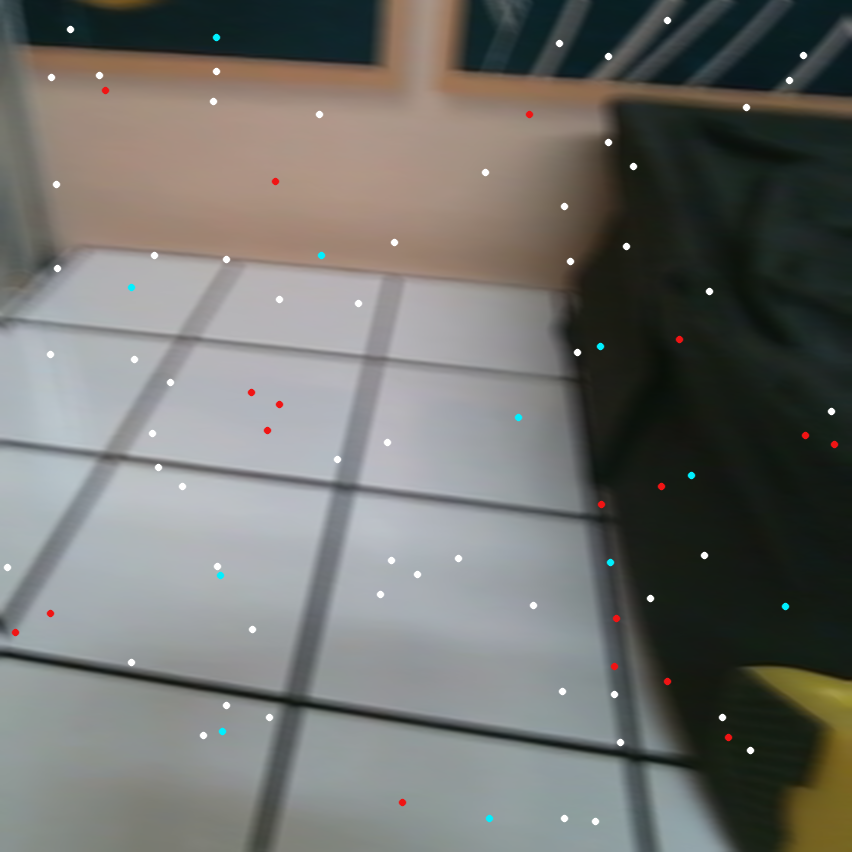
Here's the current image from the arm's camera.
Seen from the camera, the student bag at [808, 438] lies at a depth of 0.174 m.
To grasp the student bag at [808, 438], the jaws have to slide right.
